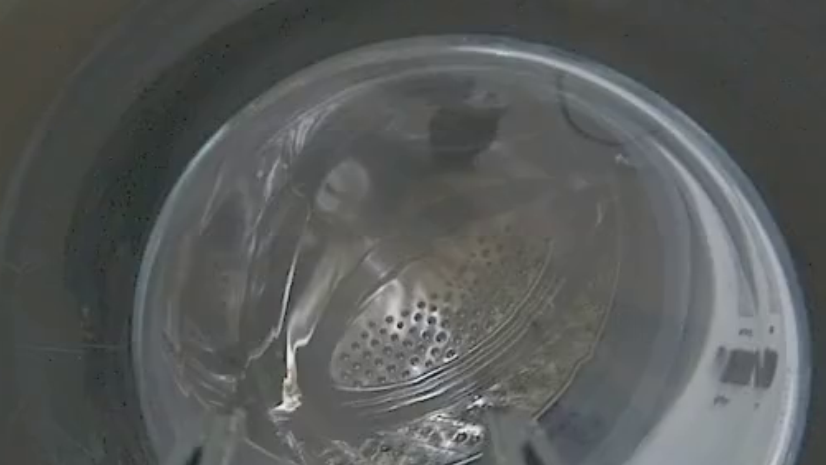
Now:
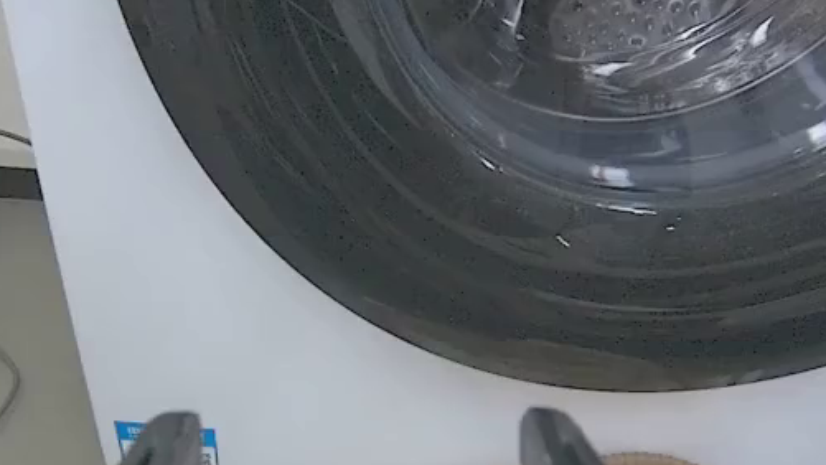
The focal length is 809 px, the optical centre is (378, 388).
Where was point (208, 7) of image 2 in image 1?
[9, 425]
